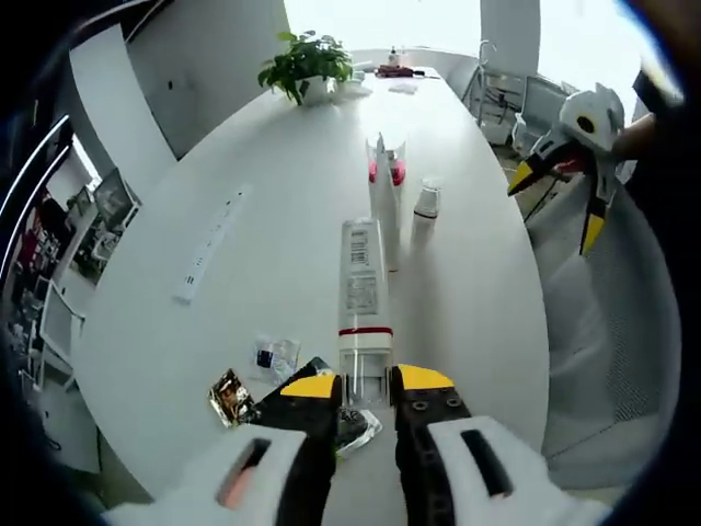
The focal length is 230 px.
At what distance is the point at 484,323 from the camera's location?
256 mm

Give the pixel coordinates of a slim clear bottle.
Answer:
(363, 287)

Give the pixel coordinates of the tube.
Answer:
(385, 208)

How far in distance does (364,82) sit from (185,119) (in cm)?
264.5

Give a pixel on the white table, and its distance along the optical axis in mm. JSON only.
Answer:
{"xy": [285, 219], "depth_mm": 397}

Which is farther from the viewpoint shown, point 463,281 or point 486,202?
point 486,202

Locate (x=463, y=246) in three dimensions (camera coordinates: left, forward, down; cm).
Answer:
(-16.6, 32.3, -2.6)

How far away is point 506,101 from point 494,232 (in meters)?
2.09

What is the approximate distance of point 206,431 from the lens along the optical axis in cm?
20.9

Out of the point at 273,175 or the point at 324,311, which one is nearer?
the point at 324,311

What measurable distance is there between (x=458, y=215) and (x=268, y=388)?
1.262ft

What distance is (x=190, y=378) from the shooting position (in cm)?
25.4

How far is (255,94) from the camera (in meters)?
1.91

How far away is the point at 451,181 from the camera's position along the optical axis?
0.41 metres

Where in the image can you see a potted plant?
(310, 55)

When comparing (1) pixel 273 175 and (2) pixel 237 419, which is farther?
(1) pixel 273 175

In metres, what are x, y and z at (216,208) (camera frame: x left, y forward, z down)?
(0.320, 0.457, -0.126)

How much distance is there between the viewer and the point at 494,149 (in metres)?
1.72

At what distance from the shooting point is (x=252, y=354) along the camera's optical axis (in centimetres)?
27.1

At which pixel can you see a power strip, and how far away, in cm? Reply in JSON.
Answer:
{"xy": [208, 247], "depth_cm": 39.1}

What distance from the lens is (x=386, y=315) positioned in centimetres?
11.5

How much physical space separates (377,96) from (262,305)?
2.865 feet
